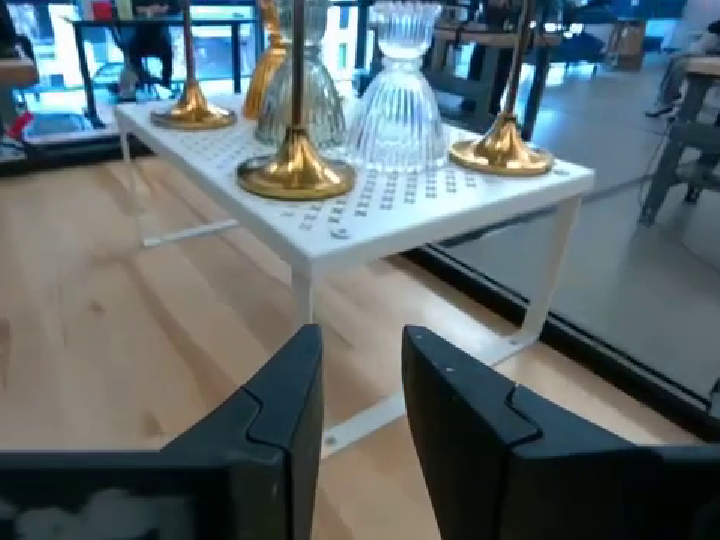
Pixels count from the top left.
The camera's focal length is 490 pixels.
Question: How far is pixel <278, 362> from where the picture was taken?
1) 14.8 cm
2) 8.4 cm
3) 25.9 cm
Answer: 2

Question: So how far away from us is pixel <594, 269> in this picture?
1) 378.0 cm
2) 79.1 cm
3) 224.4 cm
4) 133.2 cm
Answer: 3

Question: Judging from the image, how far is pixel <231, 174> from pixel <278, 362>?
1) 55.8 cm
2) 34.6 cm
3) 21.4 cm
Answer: 3

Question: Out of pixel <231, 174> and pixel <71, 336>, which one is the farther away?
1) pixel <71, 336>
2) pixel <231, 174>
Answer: 1

